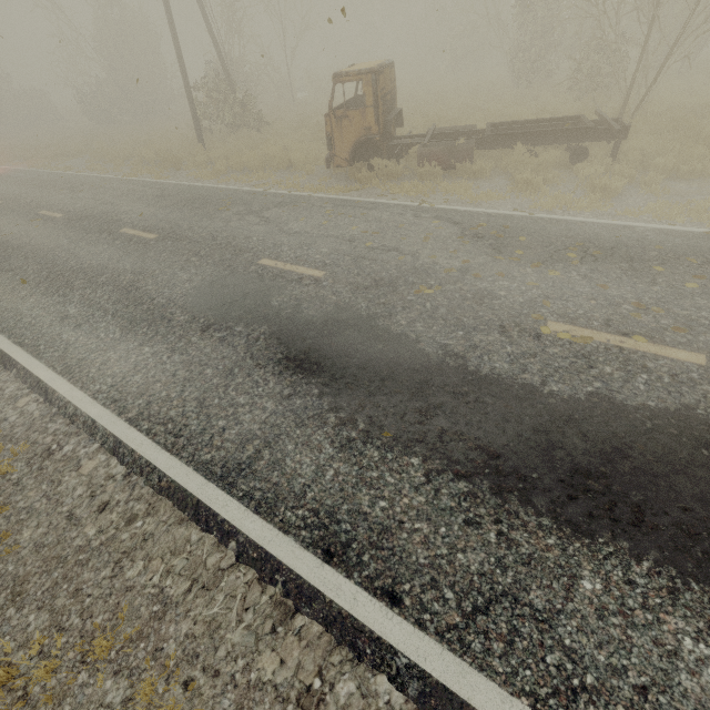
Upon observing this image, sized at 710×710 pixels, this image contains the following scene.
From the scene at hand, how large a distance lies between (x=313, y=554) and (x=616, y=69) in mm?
15059

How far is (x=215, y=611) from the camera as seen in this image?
9.18ft

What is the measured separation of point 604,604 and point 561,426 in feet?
4.62

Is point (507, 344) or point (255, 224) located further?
point (255, 224)

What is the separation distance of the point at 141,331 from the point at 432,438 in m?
4.74

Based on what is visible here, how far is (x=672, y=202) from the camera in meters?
7.02

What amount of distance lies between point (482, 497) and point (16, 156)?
33070 millimetres

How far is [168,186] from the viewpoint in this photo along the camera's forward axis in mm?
12094

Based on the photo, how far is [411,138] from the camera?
36.7ft

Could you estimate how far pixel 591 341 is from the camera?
13.3 ft

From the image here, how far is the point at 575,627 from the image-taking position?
2314 millimetres

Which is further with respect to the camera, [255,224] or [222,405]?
[255,224]

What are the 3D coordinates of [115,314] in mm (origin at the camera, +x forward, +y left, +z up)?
(6020, 4054, 687)

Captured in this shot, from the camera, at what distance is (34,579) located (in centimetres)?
317

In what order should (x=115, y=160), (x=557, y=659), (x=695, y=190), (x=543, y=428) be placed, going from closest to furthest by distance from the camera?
1. (x=557, y=659)
2. (x=543, y=428)
3. (x=695, y=190)
4. (x=115, y=160)

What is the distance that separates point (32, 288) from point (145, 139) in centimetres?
1786

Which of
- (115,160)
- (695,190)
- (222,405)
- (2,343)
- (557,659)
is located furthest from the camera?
(115,160)

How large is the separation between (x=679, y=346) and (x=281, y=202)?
8676mm

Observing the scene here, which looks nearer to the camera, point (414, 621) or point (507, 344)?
point (414, 621)

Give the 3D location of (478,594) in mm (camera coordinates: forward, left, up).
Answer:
(2520, -878, -1697)

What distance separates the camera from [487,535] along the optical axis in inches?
109

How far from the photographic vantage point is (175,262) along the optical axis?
7176mm

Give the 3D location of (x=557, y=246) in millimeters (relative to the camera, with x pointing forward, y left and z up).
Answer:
(5836, -3328, 1778)
